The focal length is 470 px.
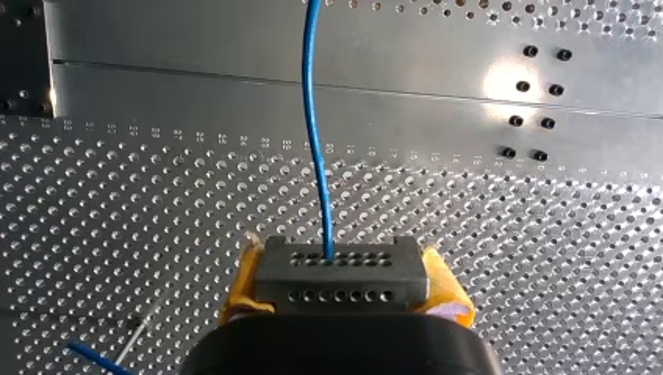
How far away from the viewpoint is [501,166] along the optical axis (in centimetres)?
44.5

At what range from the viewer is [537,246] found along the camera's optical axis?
18.55 inches

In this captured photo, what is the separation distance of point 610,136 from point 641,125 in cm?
2.9

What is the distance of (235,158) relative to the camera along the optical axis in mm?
441

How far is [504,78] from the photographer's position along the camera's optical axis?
0.420 m

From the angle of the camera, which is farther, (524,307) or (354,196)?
(524,307)

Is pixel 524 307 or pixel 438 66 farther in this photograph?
pixel 524 307

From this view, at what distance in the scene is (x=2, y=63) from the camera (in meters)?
0.410

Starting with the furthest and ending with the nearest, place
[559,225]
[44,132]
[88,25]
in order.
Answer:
[559,225] > [44,132] > [88,25]

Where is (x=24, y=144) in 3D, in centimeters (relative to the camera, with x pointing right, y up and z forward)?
(-28.5, 5.2, 43.6)

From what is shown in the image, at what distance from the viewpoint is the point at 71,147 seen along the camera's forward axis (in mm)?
437

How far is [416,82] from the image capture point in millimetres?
420

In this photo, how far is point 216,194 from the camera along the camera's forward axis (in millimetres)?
452

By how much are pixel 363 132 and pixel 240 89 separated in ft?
0.386

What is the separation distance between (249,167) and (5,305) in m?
0.298

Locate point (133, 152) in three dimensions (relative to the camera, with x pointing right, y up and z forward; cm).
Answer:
(-18.6, 4.5, 43.9)

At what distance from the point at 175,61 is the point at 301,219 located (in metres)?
0.182

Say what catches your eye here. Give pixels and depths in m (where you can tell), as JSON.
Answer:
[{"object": "blue cable", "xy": [315, 141]}, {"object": "perforated bench", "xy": [118, 194], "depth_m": 0.451}, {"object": "dark grey connector", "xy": [344, 271]}]
